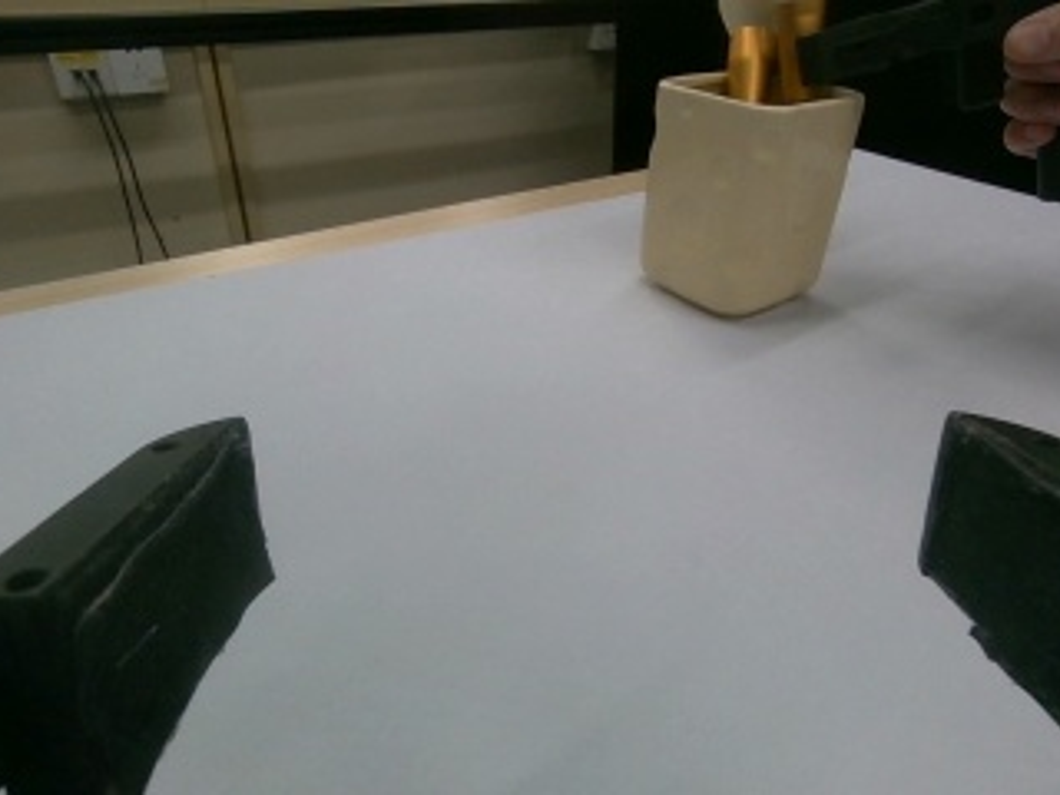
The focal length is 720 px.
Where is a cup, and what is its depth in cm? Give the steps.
Location: (746, 190)
Endpoints: (732, 312), (759, 105)
Span in the image = √((759 − 732)² + (312 − 105)²) = 209 px
Real span ≈ 10.0 cm
Distance = focal length × real span / span in the image = 720 × 10.0 / 209 = 34.4 cm
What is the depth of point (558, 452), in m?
0.283
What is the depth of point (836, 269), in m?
0.442
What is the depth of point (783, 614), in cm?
21.9
